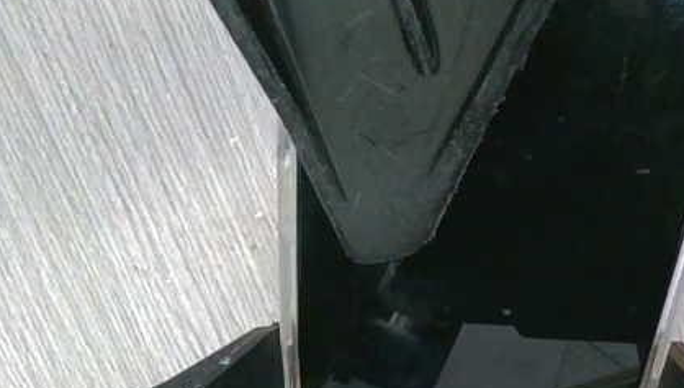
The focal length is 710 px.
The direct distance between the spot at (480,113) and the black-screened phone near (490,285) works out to 35mm.
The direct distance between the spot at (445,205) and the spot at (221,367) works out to 46mm.
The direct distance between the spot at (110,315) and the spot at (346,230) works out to 238mm.
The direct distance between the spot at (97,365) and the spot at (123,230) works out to 62mm.
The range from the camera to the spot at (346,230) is 127mm.
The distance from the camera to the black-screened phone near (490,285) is 130mm.
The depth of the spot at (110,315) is 336mm.
